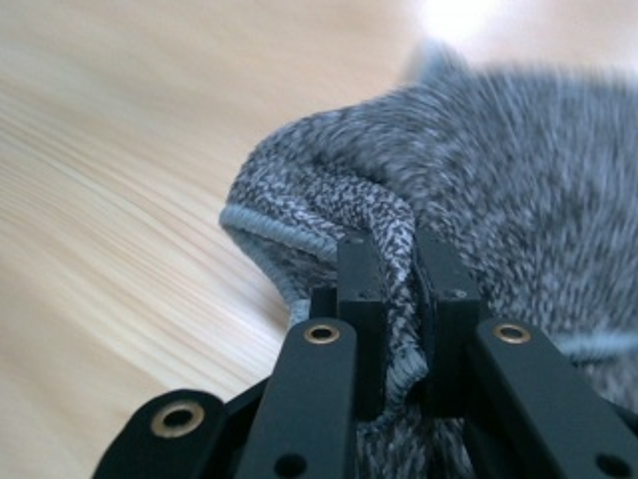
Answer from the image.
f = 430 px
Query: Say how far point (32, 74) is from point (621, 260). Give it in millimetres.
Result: 311 millimetres.
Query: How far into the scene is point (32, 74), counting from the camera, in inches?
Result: 10.5 inches.
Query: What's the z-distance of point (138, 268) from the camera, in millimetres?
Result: 158 millimetres.
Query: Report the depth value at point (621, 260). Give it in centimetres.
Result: 10.1 centimetres.
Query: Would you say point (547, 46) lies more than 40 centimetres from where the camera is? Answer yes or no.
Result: No.
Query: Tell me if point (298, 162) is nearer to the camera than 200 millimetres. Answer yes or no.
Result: Yes.
